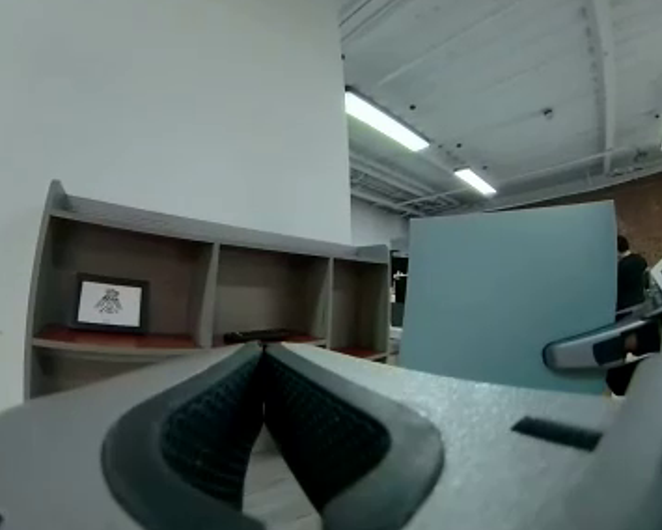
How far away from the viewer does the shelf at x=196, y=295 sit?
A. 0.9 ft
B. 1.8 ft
B. 1.8 ft
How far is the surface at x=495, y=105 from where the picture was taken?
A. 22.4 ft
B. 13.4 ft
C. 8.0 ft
C. 8.0 ft
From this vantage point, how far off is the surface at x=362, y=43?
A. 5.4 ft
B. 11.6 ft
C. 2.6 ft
A. 5.4 ft
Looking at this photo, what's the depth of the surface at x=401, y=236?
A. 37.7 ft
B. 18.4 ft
B. 18.4 ft
